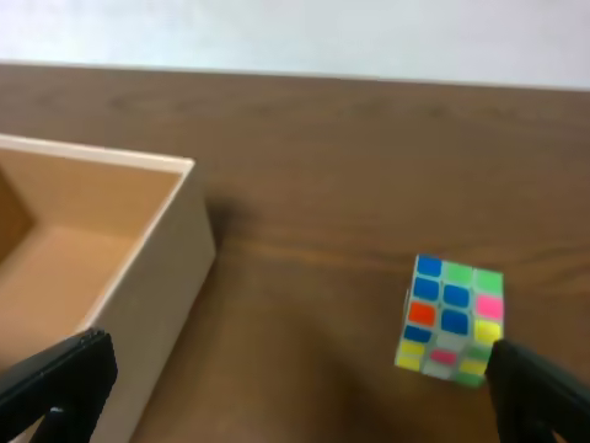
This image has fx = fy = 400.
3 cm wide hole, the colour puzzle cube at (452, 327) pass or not No
